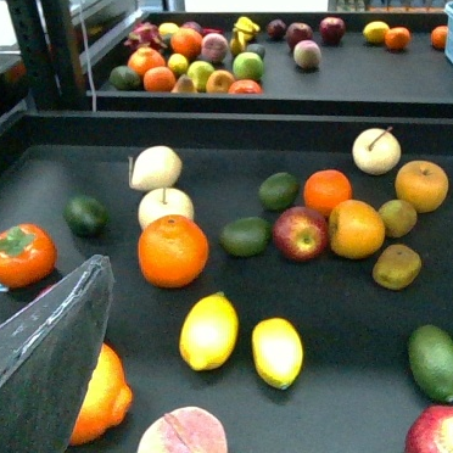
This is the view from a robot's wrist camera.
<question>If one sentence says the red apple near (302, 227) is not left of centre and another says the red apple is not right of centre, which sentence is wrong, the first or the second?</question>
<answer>The second</answer>
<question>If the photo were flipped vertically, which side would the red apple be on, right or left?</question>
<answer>Right</answer>
